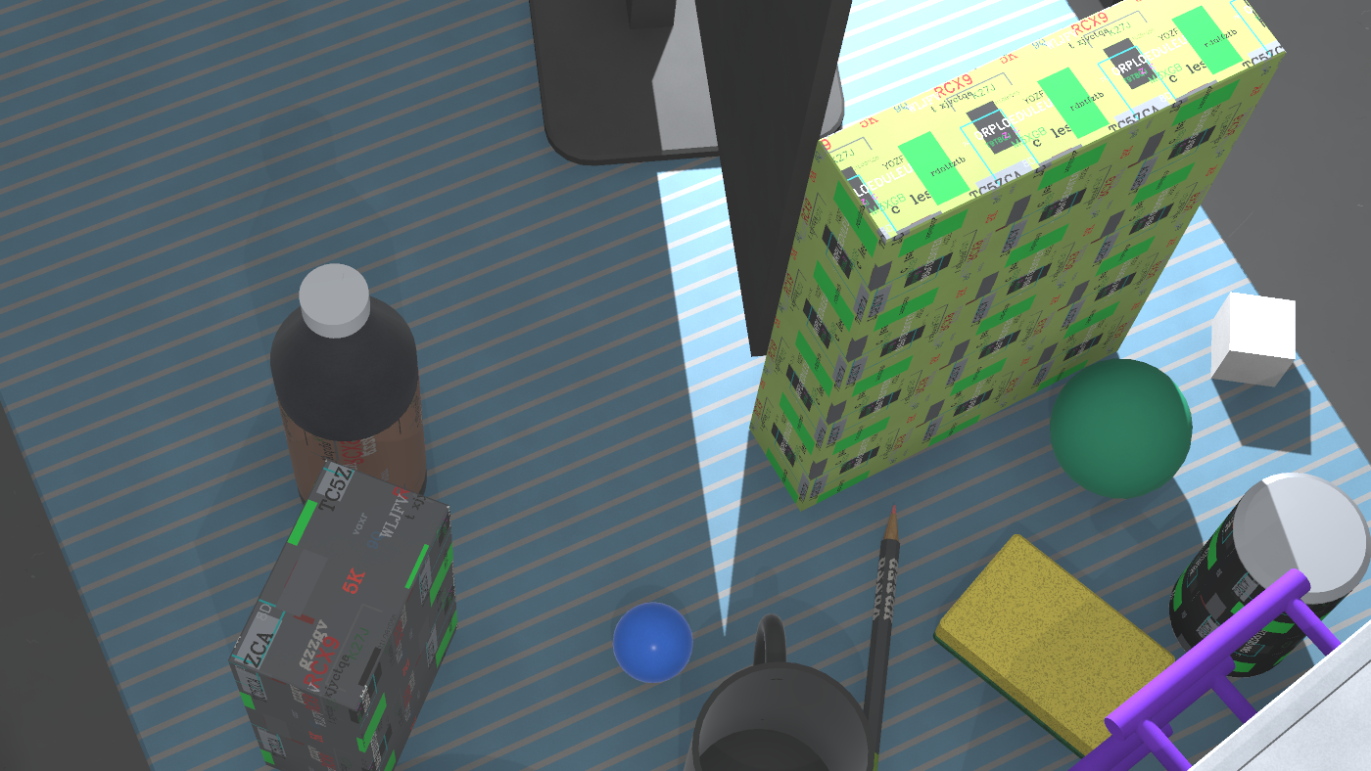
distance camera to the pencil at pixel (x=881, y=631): 114 cm.
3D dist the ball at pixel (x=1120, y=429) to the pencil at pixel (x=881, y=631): 16 cm.
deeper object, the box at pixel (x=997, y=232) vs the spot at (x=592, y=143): The spot at (x=592, y=143).
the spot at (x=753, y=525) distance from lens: 117 cm.
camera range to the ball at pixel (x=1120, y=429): 113 cm.
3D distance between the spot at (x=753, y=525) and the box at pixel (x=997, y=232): 27 cm.
